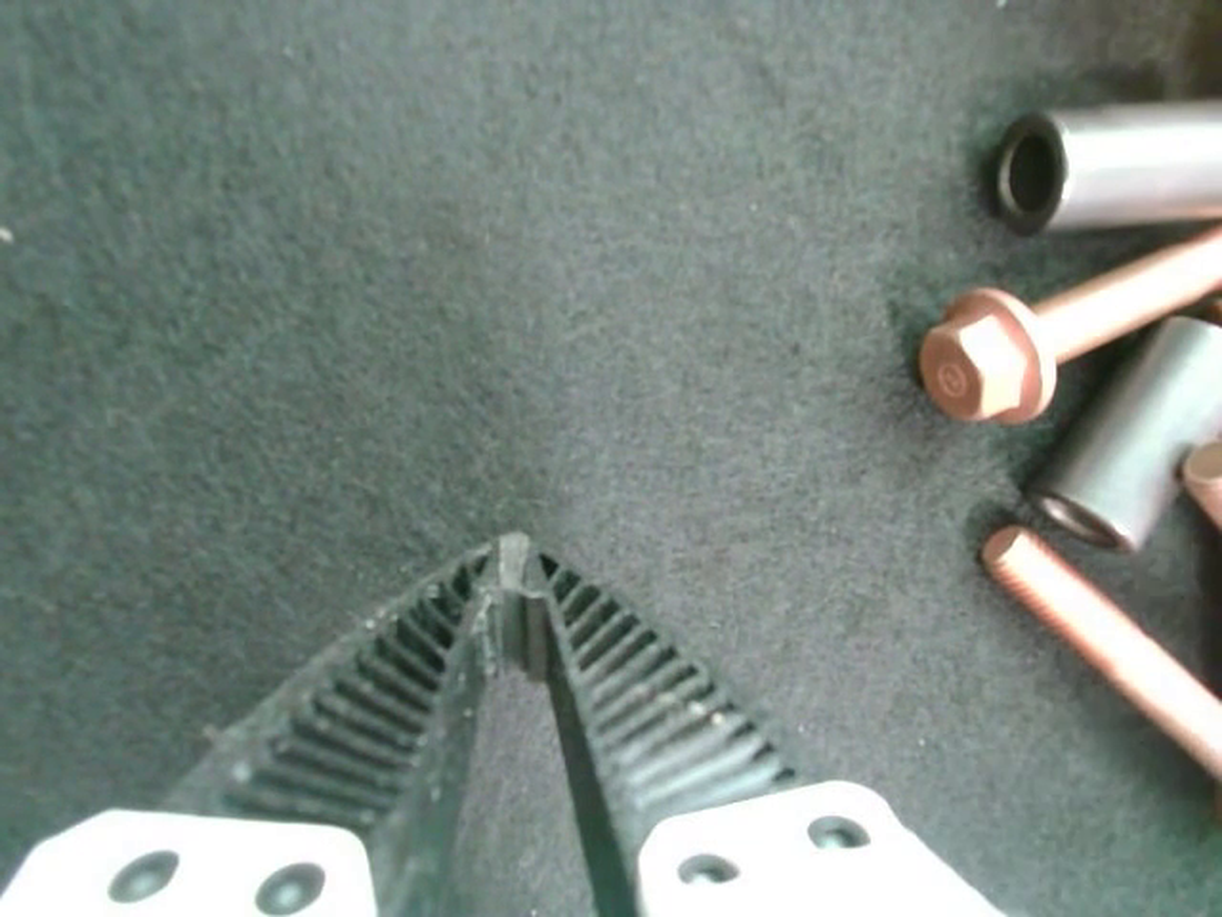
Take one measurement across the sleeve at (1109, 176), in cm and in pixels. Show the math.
Real size ≈ 1.7 cm
Edges: (1105, 108), (1112, 226)
Apparent size = √((1112 - 1105)² + (226 - 108)²) = 118 px
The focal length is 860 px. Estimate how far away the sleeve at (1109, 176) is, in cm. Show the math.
Depth = focal length × real size / apparent size = 860 × 1.7 / 118 = 12.4 cm
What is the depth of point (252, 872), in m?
0.069
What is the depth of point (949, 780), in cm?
13.7
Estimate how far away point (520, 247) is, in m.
0.125
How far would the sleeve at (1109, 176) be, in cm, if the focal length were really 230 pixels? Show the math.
Depth = focal length × real size / apparent size = 230 × 1.7 / 118 = 3.3 cm
